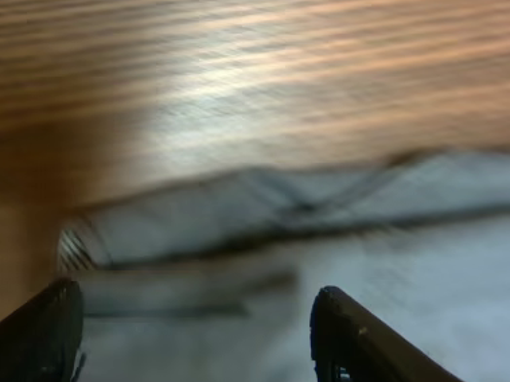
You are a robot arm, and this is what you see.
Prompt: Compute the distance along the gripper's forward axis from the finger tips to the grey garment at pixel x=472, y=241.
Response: 5.2 cm

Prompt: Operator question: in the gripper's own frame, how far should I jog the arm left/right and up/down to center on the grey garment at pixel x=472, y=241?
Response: 9.6 cm right / 2.4 cm down

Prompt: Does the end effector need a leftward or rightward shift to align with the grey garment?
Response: right

